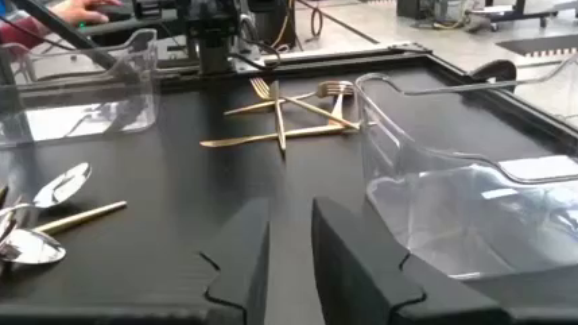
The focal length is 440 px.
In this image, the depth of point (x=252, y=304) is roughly 0.066 meters.
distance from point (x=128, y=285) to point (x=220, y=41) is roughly 0.482 meters
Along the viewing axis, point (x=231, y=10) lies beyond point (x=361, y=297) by 0.470 meters.
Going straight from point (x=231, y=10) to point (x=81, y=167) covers 0.265 meters.
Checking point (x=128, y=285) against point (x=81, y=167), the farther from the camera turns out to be point (x=81, y=167).
